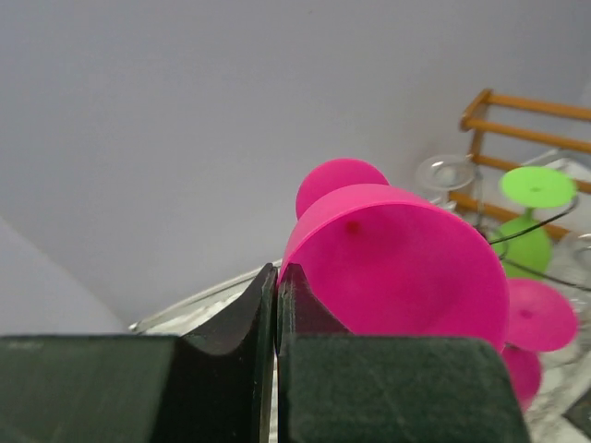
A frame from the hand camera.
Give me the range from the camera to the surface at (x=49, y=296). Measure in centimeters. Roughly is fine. 61 centimeters
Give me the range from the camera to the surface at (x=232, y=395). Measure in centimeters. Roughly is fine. 5 centimeters
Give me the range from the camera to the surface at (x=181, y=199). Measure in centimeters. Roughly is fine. 68 centimeters
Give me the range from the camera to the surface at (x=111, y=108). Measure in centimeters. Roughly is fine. 53 centimeters
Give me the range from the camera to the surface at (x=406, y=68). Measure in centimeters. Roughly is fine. 65 centimeters
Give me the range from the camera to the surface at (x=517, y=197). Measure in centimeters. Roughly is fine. 41 centimeters
